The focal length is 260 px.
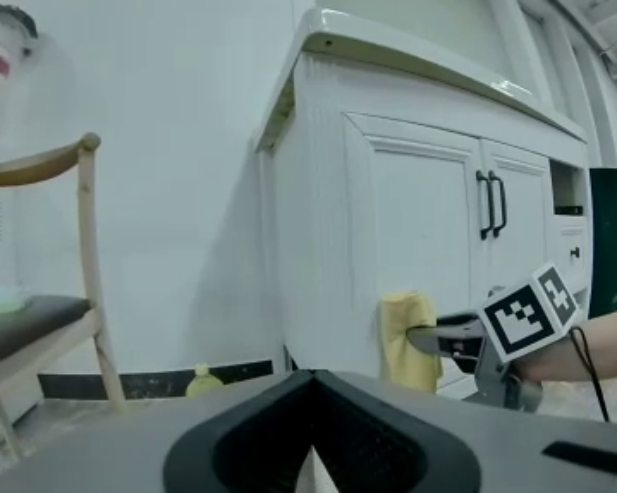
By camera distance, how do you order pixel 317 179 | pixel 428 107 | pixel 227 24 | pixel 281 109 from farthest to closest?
pixel 227 24, pixel 281 109, pixel 428 107, pixel 317 179

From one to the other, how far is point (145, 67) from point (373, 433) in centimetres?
106.0

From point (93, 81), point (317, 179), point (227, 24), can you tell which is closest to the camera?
point (317, 179)

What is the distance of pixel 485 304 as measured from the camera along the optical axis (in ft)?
0.736

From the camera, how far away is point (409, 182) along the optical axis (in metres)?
0.372

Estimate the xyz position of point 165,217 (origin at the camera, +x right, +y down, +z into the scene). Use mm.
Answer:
(-428, -86, 718)

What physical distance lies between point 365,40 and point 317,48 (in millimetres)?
68

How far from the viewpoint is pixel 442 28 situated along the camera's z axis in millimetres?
1201

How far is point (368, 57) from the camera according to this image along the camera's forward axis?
1.082ft

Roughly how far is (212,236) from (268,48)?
0.696 meters

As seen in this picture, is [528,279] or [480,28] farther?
[480,28]

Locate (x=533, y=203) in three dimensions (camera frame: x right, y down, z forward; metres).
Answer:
(0.512, -0.095, 0.479)

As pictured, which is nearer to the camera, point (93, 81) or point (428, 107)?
point (428, 107)

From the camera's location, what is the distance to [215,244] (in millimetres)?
760

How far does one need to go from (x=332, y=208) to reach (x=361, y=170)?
0.228ft

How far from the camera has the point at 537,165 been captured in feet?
1.572

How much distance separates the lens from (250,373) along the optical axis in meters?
0.788

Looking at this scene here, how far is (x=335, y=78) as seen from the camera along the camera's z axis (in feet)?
1.073

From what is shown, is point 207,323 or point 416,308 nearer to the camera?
point 416,308

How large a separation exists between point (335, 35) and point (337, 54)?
0.035 meters

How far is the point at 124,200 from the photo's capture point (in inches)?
26.88

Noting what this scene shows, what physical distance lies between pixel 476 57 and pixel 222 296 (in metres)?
2.011

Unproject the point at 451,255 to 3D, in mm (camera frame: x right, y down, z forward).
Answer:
(237, 15, 401)
